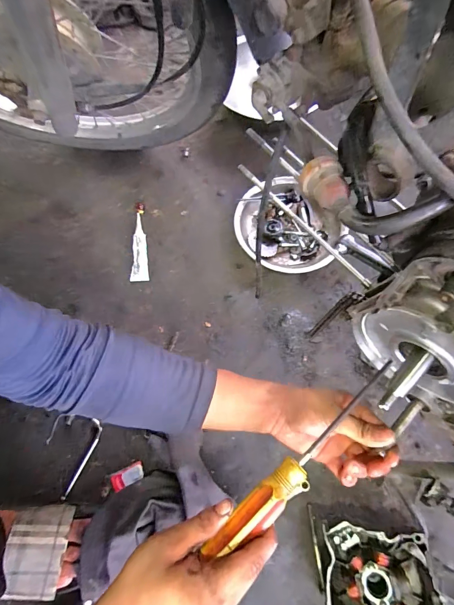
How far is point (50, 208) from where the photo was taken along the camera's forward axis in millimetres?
684

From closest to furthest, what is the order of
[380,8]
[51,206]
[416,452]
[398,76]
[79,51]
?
[398,76]
[380,8]
[79,51]
[416,452]
[51,206]

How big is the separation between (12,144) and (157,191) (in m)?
0.33

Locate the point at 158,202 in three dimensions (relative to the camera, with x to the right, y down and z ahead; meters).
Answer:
(-0.146, -0.212, 0.698)

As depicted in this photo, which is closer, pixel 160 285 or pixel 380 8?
pixel 380 8

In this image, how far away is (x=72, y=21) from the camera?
430 mm

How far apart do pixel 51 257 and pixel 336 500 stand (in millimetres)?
673

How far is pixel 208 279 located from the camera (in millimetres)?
637

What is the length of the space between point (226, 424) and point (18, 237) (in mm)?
574

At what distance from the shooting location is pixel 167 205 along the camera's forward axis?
27.40 inches

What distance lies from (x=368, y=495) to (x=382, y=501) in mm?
22

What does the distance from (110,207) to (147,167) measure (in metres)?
0.12

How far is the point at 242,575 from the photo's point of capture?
0.26m

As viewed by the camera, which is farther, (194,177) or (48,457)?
(194,177)

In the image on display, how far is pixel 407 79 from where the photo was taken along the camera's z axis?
168mm

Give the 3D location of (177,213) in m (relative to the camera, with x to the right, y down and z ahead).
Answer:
(-0.105, -0.187, 0.690)

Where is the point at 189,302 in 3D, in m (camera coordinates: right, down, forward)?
(-0.071, 0.000, 0.626)

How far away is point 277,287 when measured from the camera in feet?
2.08

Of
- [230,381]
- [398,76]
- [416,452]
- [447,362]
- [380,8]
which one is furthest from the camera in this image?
[416,452]

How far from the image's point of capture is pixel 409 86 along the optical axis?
0.17m

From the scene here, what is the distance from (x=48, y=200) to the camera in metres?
0.69

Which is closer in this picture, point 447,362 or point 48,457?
point 447,362

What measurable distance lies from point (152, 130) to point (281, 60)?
46.9 cm
